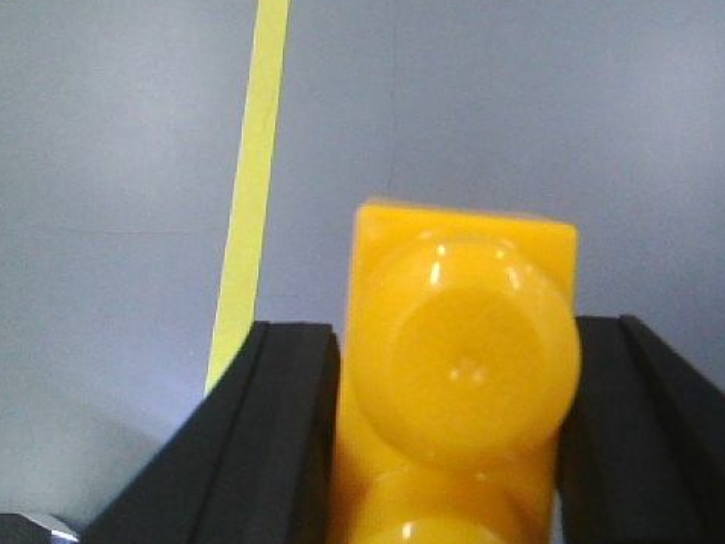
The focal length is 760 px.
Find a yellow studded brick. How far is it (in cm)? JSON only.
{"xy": [462, 353], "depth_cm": 9.9}
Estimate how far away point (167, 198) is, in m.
1.21
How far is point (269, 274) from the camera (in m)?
1.15
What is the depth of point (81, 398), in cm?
105.1
